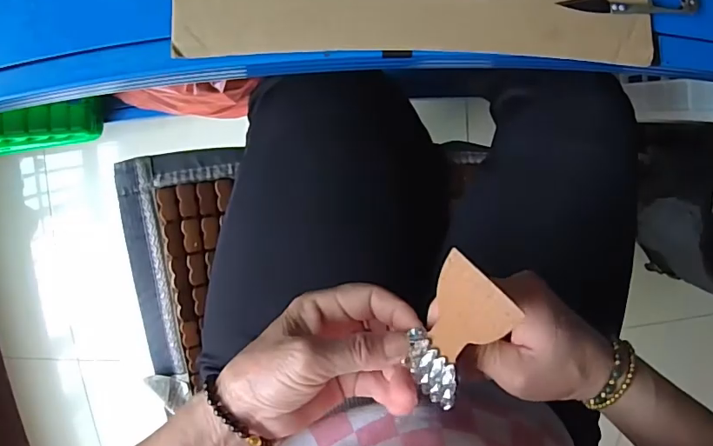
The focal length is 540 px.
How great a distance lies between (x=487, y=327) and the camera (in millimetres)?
245

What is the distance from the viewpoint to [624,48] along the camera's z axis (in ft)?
0.93

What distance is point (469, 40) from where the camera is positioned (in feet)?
0.91

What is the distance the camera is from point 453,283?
255 mm

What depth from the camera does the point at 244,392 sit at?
26.9 centimetres

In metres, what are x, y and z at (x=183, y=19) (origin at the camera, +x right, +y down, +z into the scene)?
(-0.097, -0.116, 0.275)

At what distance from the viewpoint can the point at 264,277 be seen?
427 millimetres

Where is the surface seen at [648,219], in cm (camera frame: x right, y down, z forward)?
(49.9, -0.8, 81.8)

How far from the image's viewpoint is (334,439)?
0.31 meters

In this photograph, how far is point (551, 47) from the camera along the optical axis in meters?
0.28

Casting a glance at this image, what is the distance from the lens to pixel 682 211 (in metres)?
0.72
